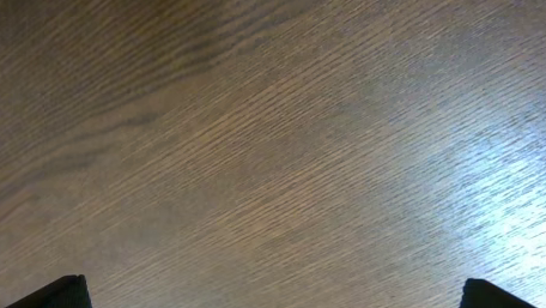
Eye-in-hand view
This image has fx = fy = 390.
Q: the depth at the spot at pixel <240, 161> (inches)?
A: 8.8 inches
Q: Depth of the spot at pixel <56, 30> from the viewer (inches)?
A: 8.3 inches
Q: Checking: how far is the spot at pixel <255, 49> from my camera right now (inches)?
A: 8.0 inches
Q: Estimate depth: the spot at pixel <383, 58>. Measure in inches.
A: 7.9 inches
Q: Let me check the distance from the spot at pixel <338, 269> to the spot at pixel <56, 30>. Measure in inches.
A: 8.4 inches
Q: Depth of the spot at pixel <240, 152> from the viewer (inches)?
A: 8.8 inches
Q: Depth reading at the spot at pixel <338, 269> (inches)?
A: 9.5 inches
